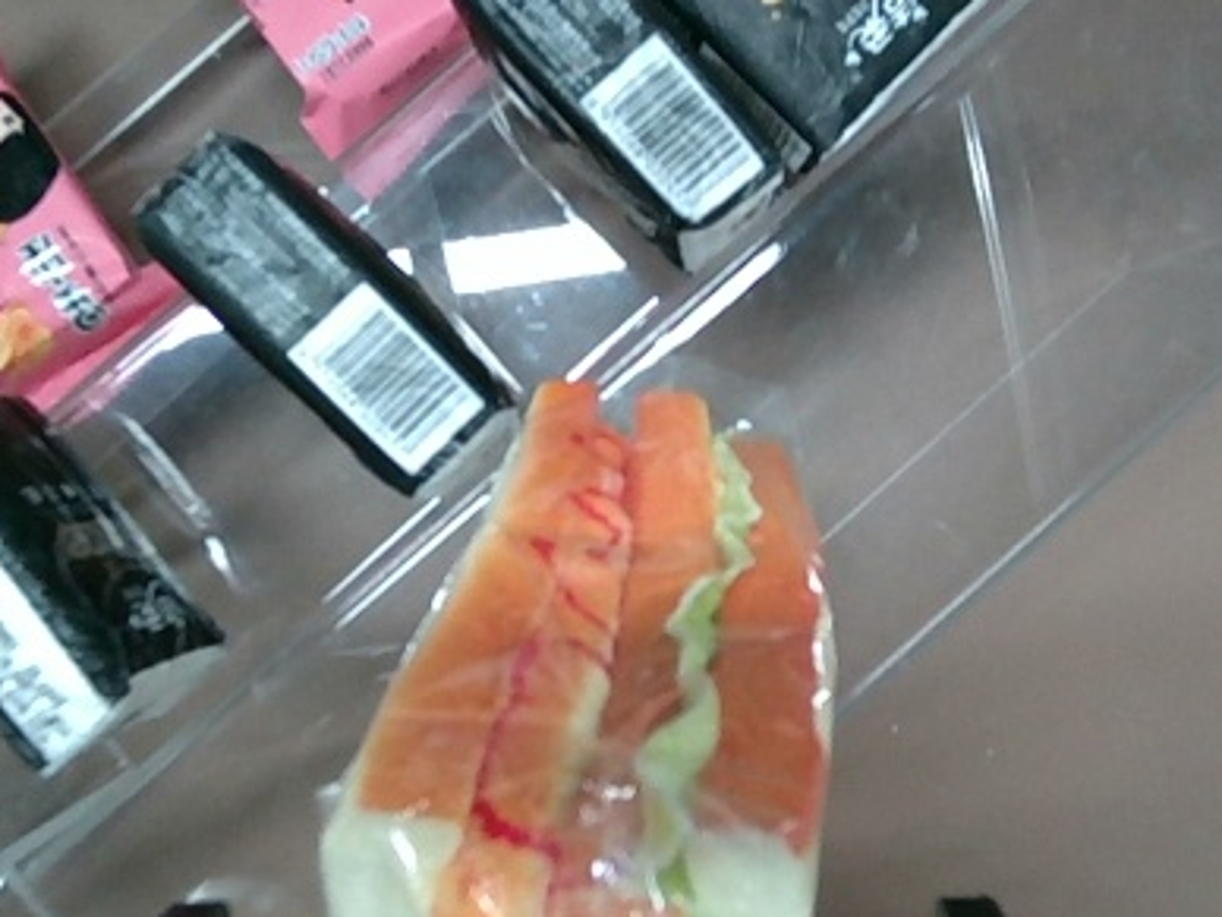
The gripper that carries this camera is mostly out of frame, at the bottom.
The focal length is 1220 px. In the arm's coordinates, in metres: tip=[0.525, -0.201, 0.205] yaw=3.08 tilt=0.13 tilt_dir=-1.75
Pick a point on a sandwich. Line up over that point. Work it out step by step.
Sandwich: at (587, 852)
Spot straight below the gripper: (596, 913)
Error right in the image: about 0.002 m
Error up in the image: about 0.019 m
Image right, in the arm's axes = (cos(yaw), sin(yaw)) = (cos(3.08), sin(3.08)) = (-0.998, 0.062)
Image up, in the arm's axes = (-sin(yaw), cos(yaw)) = (-0.062, -0.998)
Move = error right * image right + error up * image up = 0.002 * (-0.998, 0.062) + 0.019 * (-0.062, -0.998) = (-0.003, -0.019) m
New position = tip + move = (0.525, -0.201) + (-0.003, -0.019) = (0.522, -0.220) m
Distance to move = sqrt((-0.003)^2 + (-0.019)^2) = 0.019 m
Lined up already (within 0.02 m)? 0.019 < 0.02, so yes
